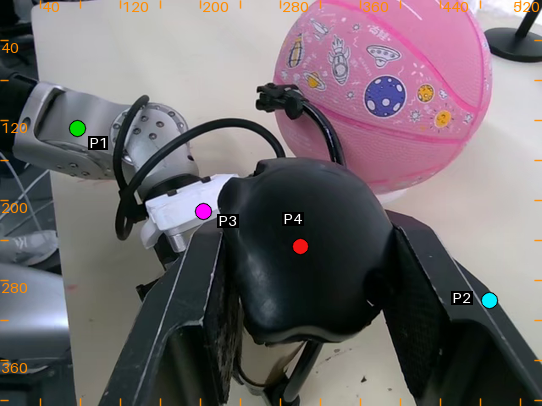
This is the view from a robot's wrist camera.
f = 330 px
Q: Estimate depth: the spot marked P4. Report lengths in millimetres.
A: 70 mm.
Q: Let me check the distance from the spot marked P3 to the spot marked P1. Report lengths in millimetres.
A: 124 mm.
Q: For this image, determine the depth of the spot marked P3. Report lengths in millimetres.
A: 198 mm.
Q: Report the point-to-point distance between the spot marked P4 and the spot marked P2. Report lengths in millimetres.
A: 37 mm.
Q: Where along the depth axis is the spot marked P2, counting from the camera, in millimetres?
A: 61 mm.
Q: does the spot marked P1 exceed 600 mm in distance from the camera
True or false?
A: False.
